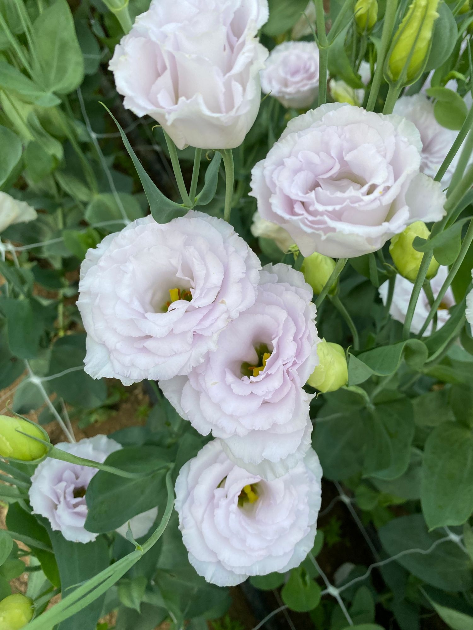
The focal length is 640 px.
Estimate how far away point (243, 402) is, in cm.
24.3
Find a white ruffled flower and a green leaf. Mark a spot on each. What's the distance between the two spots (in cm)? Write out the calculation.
White ruffled flower: at (258, 379), depth ~ 24.4 cm
Green leaf: at (150, 187), depth ~ 23.9 cm
Difference across the image ~ 8.3 cm
Depth difference = 24.4 - 23.9 = 0.5 cm
Total distance = sqrt(difference across the image**2 + depth difference**2) = sqrt(8.3**2 + 0.5**2) = 8.3 cm
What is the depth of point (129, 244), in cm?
24.7
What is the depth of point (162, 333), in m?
0.234
